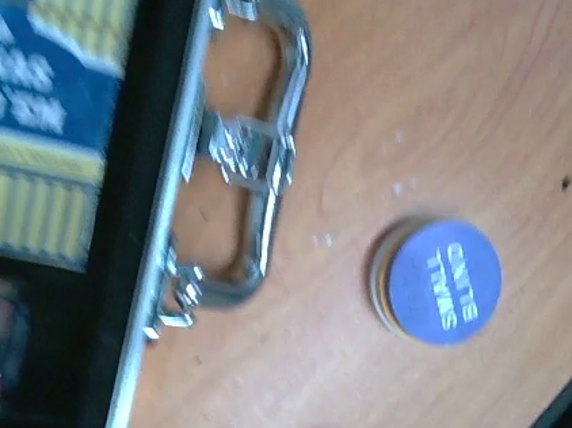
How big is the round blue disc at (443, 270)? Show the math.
True span ≈ 4.6 cm
Edges: (443, 221), (443, 344)
Apparent span = 344 - 221 = 123 px
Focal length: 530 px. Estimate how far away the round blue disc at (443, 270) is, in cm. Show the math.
Distance from the camera = focal length * true span / apparent span = 530 * 4.6 / 123 = 19.8 cm
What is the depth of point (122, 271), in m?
0.15
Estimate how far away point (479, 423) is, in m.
0.22
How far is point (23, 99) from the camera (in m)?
0.15
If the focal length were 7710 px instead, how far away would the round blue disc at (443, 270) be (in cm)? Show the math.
Distance from the camera = focal length * true span / apparent span = 7710 * 4.6 / 123 = 288.3 cm
